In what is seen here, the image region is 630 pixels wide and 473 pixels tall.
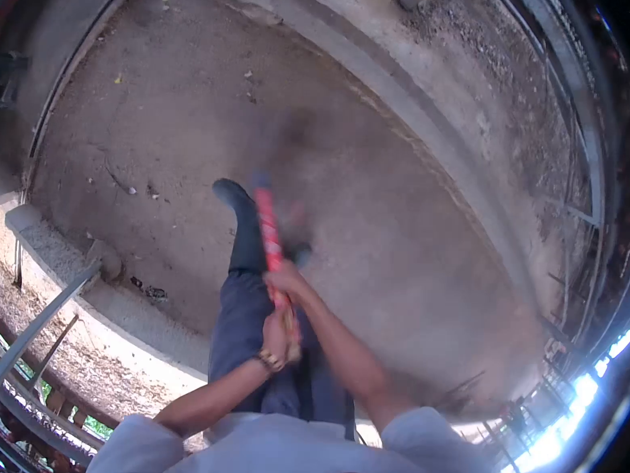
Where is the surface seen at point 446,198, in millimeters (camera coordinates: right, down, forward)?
(686, -188, 1140)

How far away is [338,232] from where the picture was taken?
113.0 cm

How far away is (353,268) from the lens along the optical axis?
3.910ft

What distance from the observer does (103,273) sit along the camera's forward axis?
88.8 centimetres

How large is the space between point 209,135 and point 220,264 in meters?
0.569

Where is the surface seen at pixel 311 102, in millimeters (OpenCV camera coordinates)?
(-1, -550, 916)

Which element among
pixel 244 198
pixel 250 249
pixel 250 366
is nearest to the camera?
pixel 250 366

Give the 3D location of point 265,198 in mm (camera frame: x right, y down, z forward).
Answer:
(-137, -106, 676)

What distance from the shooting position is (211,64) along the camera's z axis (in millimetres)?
752

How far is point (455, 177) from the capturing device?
3.650 feet

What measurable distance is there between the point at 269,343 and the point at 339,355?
4.97 inches

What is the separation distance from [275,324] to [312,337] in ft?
0.289

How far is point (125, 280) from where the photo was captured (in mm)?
977

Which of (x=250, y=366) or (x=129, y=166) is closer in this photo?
(x=250, y=366)

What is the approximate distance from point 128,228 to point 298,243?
2.672 feet

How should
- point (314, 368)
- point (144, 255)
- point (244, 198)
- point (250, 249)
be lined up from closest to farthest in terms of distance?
point (314, 368) < point (250, 249) < point (244, 198) < point (144, 255)

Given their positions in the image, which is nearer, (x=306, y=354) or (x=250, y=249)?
(x=306, y=354)

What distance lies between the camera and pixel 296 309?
493 mm

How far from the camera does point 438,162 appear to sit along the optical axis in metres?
1.066

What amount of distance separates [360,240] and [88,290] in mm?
1327

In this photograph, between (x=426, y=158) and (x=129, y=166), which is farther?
(x=426, y=158)

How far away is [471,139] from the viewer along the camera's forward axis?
3.634 feet

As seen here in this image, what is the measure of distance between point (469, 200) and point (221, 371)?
1366 millimetres
